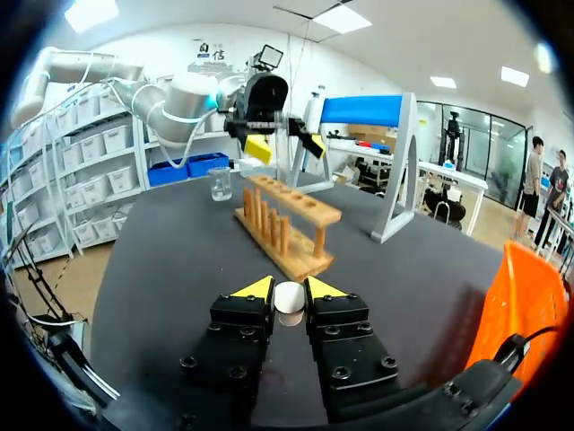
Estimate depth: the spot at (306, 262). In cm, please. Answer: approximately 25.1 cm
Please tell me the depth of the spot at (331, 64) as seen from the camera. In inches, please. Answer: approximately 102.6 in
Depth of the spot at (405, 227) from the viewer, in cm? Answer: approximately 35.4 cm
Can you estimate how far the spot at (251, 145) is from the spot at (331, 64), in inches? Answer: approximately 140.2 in
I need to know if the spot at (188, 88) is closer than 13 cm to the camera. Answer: no
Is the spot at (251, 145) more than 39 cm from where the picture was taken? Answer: no
